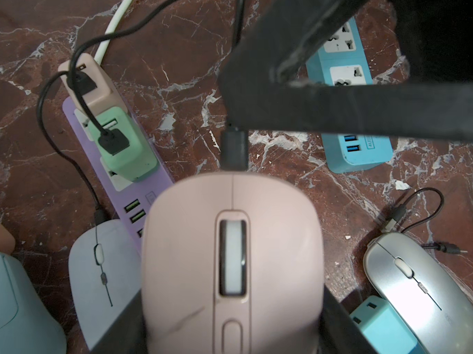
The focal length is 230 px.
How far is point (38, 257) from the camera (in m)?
0.21
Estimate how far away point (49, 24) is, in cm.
26.4
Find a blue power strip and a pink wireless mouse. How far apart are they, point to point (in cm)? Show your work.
Blue power strip: at (337, 66), depth ≈ 23.5 cm
Pink wireless mouse: at (232, 265), depth ≈ 6.3 cm
Gap in the image plane ≈ 15.4 cm
Depth gap = 23.5 − 6.3 = 17.2 cm
Total distance = √(gap in the image plane² + depth gap²) = √(15.4² + 17.2²) = 23.1 cm
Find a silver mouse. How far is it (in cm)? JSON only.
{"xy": [407, 276], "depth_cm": 19.7}
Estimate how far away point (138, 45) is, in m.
0.26
